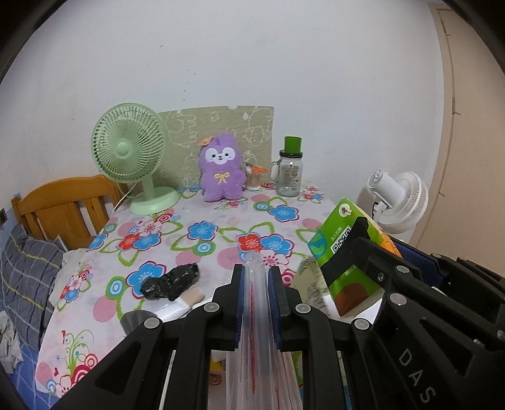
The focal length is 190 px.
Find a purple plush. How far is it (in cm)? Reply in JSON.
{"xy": [223, 178], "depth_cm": 55.2}
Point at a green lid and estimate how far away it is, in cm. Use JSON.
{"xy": [292, 143], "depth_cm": 52.9}
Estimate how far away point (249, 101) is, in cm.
56.2
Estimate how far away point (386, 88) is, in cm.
55.6
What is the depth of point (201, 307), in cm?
7.7
